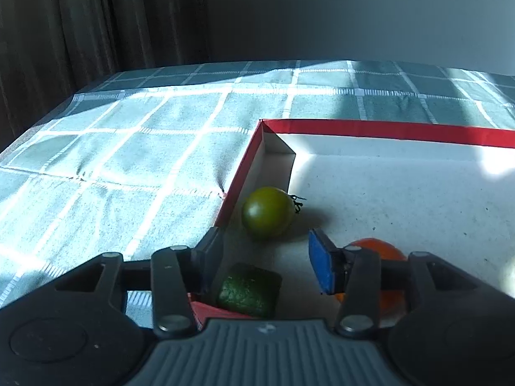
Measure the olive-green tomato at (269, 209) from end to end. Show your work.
True size ≈ 3.4 cm
Opposite edges: (248, 231), (286, 193)
Size in the image = √((286 - 248)² + (231 - 193)²) = 54 px
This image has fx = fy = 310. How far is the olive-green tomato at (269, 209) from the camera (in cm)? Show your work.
Distance from the camera = focal length · true size / size in the image = 310 · 3.4 / 54 = 19.5 cm
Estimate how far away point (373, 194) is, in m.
0.235
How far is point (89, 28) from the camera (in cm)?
67.4
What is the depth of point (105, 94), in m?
0.464
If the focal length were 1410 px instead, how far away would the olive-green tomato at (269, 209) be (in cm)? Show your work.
Distance from the camera = focal length · true size / size in the image = 1410 · 3.4 / 54 = 88.8 cm
